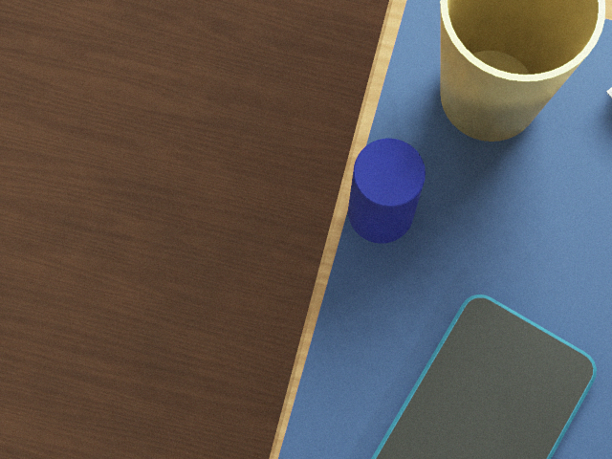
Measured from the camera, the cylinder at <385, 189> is 27.7 inches away.
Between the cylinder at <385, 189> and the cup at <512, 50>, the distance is 5.1 inches.
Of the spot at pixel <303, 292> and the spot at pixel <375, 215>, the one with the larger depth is the spot at pixel <303, 292>.
